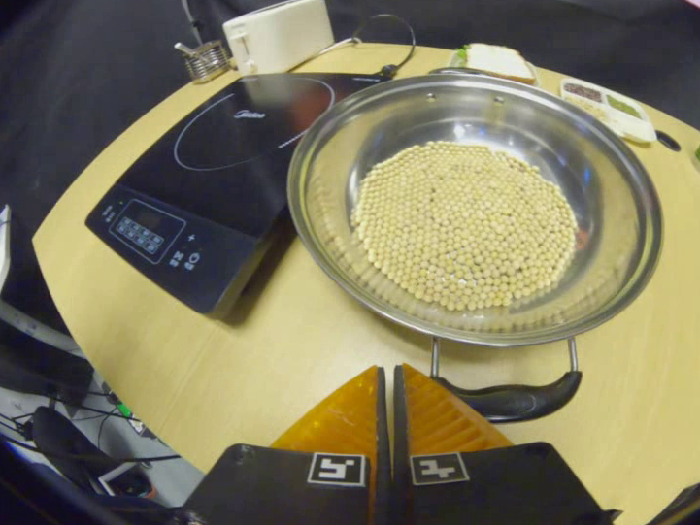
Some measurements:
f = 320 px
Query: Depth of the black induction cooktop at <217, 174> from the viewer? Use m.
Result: The depth is 0.254 m.
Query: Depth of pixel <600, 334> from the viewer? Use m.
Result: The depth is 0.175 m.
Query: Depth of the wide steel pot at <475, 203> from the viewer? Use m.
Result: The depth is 0.238 m.
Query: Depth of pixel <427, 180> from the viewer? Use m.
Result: The depth is 0.256 m.
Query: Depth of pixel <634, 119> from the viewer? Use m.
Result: The depth is 0.276 m.
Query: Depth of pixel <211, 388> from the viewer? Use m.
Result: The depth is 0.206 m.
